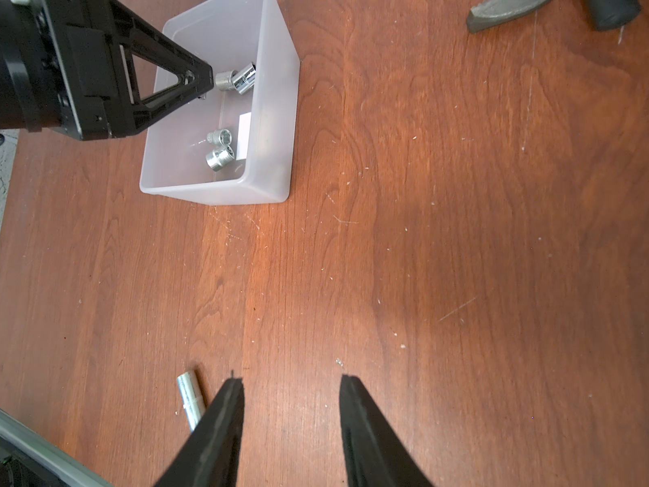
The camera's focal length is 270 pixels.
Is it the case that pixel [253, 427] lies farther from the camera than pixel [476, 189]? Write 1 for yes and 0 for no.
1

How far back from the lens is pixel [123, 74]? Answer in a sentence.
Pixel [123, 74] sits about 0.140 metres away.

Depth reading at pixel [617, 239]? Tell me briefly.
0.166 metres, roughly.

